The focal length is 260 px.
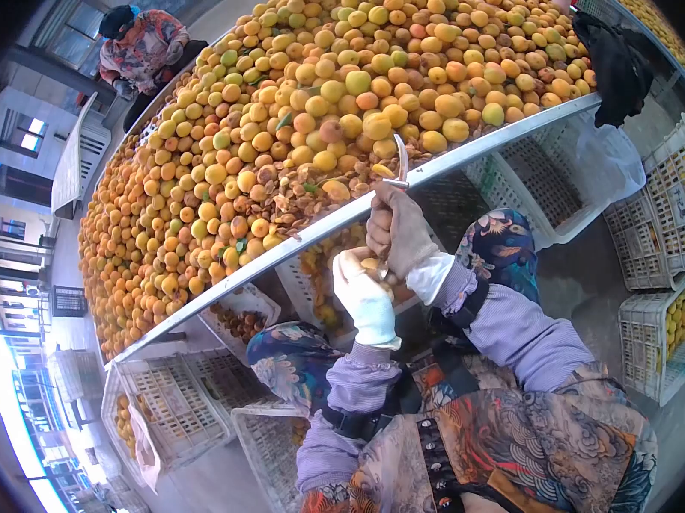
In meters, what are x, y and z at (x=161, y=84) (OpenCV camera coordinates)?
(-1.003, -0.954, 0.948)

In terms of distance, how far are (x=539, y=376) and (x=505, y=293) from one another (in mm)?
113

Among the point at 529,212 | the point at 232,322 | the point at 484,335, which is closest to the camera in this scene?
the point at 484,335

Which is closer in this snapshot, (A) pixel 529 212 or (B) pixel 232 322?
(A) pixel 529 212

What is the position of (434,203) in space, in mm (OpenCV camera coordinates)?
(304, -177, 817)

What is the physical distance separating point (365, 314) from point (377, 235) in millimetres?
100

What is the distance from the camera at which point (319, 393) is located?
0.40 meters

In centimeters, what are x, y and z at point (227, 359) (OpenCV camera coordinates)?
(-45.9, 40.5, 91.7)

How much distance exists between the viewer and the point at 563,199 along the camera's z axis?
656 millimetres

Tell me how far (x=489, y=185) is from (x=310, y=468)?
31.13 inches

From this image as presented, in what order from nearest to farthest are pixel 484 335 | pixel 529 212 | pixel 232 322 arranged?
pixel 484 335, pixel 529 212, pixel 232 322

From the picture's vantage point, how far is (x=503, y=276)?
0.32 metres

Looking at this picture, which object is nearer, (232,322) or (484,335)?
(484,335)

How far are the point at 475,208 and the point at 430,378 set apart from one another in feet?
1.92

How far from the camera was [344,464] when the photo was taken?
252 mm

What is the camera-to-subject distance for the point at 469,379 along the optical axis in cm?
30.3

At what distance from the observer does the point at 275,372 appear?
40.1 centimetres

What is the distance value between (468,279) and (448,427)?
0.604 feet

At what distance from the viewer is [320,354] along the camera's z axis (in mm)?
439

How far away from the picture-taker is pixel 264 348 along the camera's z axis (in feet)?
1.36

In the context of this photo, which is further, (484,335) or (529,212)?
(529,212)

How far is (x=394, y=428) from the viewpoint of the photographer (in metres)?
0.25

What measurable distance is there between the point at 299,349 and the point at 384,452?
0.801ft
